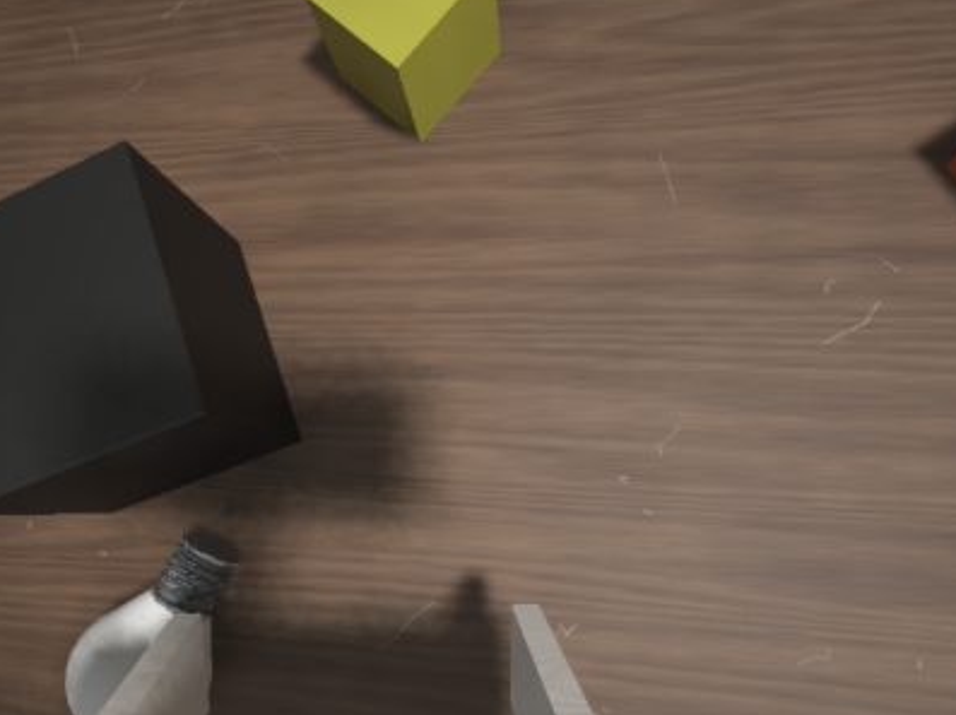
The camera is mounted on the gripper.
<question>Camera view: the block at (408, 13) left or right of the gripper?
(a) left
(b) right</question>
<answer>(b) right</answer>
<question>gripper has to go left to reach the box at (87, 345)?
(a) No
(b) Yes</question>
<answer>(b) Yes</answer>
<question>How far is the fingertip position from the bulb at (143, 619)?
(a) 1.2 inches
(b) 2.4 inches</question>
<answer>(b) 2.4 inches</answer>
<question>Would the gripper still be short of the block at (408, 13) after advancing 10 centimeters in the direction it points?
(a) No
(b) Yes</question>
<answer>(a) No</answer>
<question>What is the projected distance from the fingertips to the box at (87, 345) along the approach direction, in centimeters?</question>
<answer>1.2 centimeters</answer>
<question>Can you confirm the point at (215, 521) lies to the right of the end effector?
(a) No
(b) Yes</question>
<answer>(a) No</answer>
